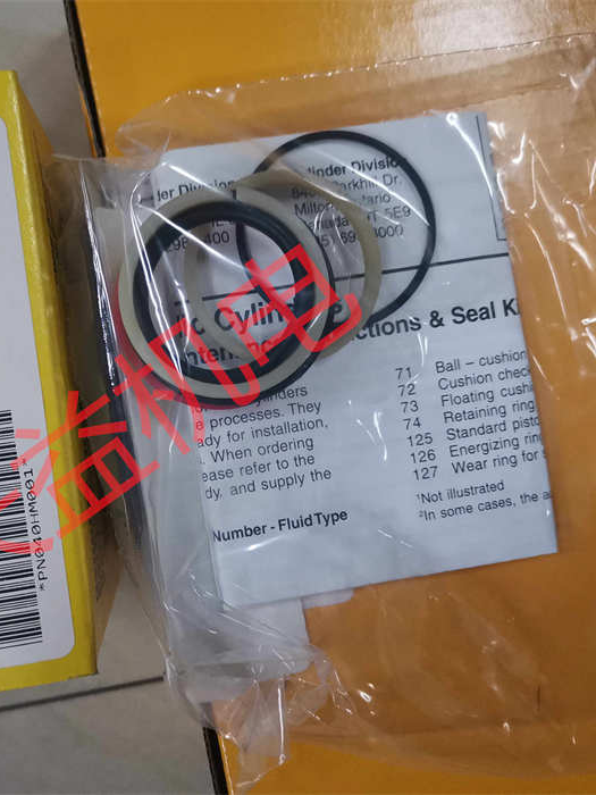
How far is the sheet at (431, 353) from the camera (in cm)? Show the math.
Edges: (314, 132), (383, 582)
Physical span ~ 9.5 cm
Span in pixels = sqrt((383 - 314)**2 + (582 - 132)**2) = 455 px
Focal length ~ 800 px
Distance from the camera = focal length * physical span / span in pixels = 800 * 9.5 / 455 = 16.7 cm
